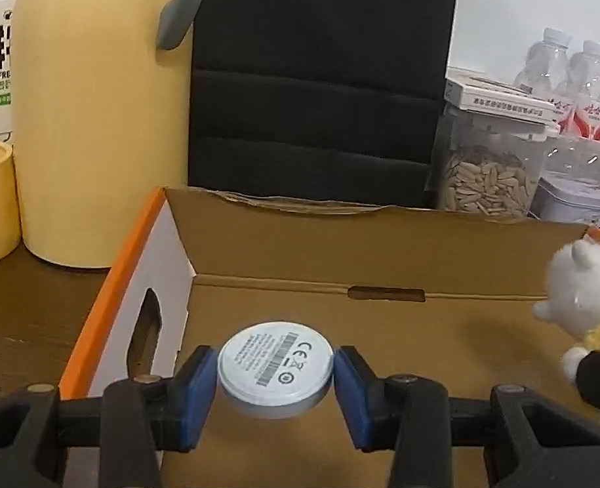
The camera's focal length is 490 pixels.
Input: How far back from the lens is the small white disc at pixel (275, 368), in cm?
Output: 13.4
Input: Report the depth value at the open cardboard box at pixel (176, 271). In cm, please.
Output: 29.5
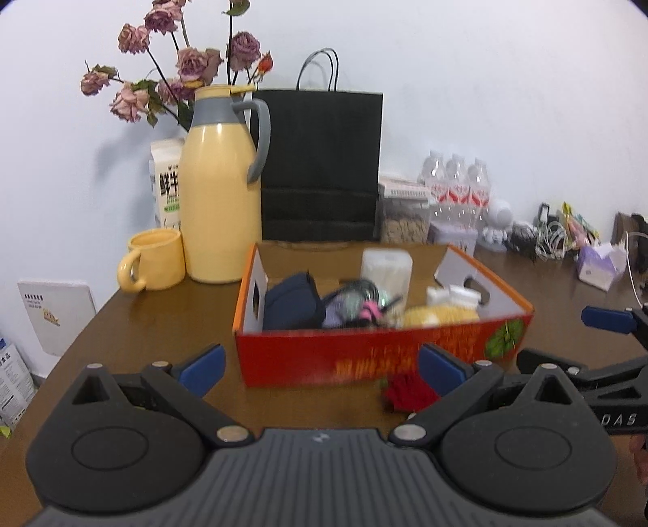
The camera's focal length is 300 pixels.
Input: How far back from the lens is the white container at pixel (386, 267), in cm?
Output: 37.4
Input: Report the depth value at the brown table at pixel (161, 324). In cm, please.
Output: 36.0
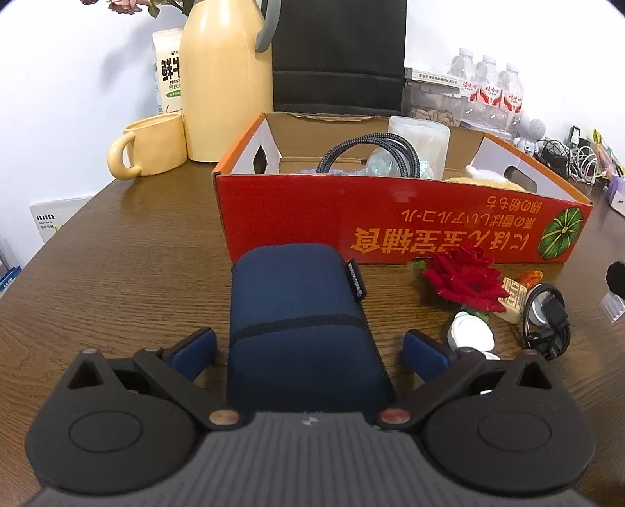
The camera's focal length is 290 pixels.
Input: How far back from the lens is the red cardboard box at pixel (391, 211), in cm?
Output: 17.7
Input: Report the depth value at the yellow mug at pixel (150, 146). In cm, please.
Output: 34.2
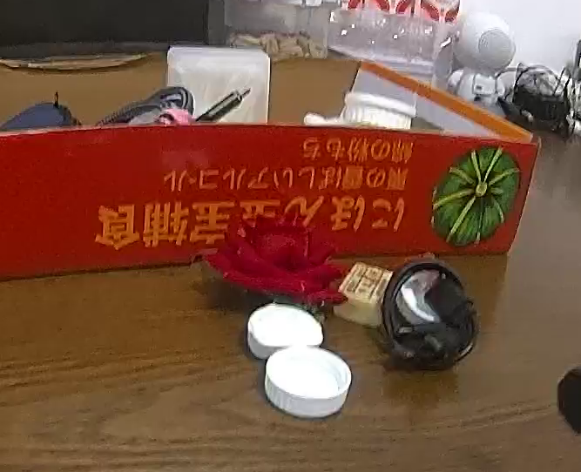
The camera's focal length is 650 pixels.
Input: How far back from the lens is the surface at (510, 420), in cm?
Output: 23.0
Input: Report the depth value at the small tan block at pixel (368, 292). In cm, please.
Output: 27.9
